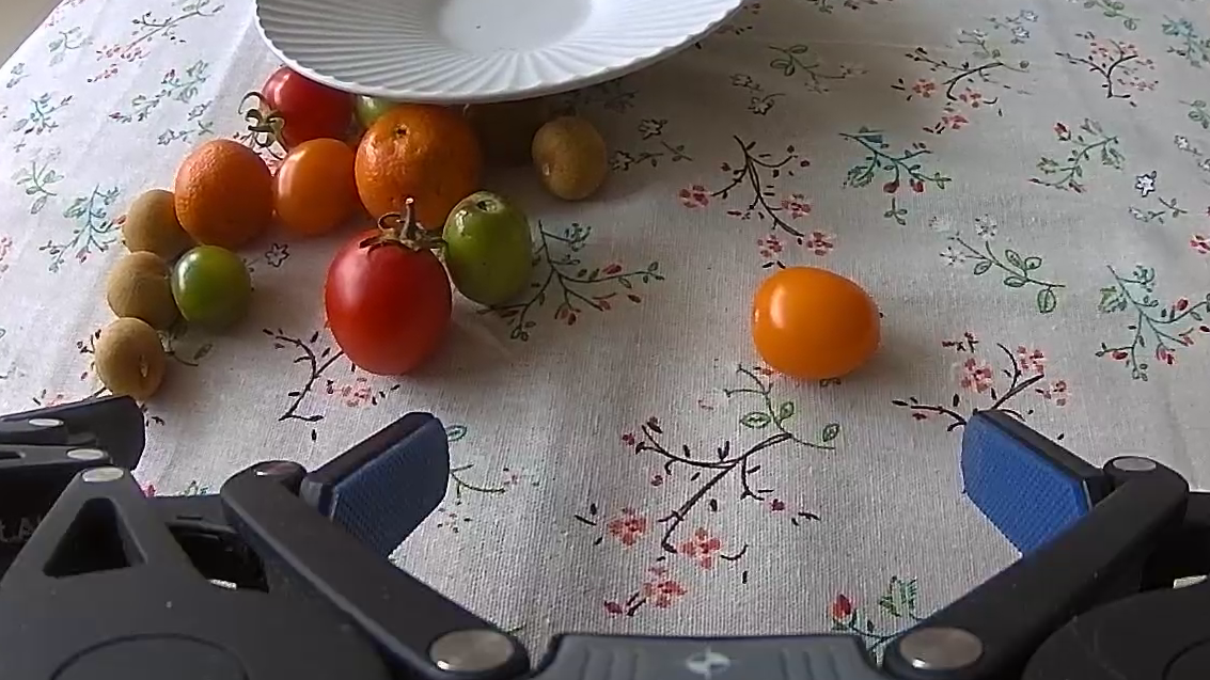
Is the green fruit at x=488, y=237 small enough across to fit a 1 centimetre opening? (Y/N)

N

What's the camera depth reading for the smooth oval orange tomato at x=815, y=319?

22 centimetres

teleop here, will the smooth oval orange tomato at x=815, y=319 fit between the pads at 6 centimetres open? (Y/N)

Y

